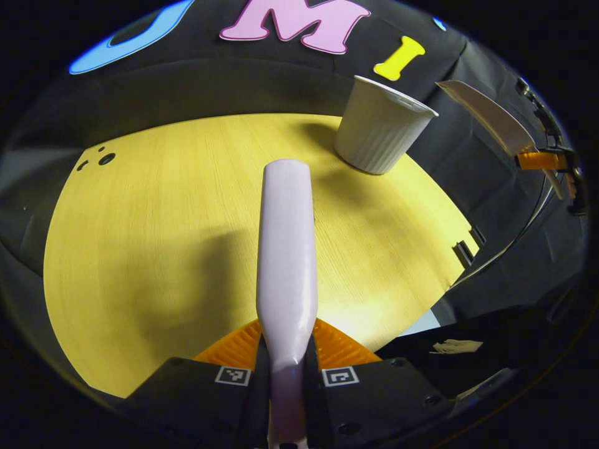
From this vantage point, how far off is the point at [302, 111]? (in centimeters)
About 51.2 cm from the camera.
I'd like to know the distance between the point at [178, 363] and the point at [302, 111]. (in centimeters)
Around 65.0 cm, point to point.
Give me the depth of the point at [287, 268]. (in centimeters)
10.8 cm.
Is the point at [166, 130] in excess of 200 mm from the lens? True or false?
true
